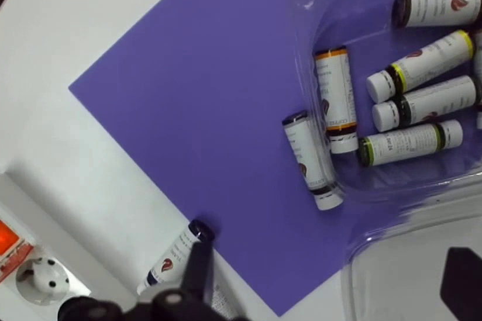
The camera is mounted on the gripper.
1. To move the power strip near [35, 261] farther from the middle of the picture, which way would it have to go, left or right?
Left.
2. If I poke the bottle near [451, 96] on its left side, will it slide toward the centre of the photo?
No.
3. Measured horizontally, which is nearer the right border of the photo: the bottle near [451, 96] or the power strip?
The bottle.
4. Which side of the photo, bottom or top, should a crop start from so that the bottle near [451, 96] disappears before the power strip?
Top.
